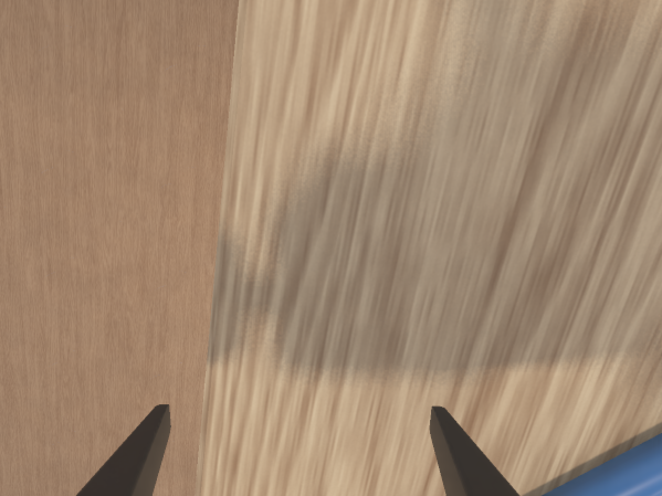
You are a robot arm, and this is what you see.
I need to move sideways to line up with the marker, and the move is 3.5 in to the right.
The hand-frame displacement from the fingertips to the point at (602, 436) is 3.5 in to the right, 1.0 in down and 0.9 in forward.
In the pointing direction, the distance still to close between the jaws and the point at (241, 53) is 0.7 in.
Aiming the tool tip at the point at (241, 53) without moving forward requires 0.5 in to the left and 3.3 in up.
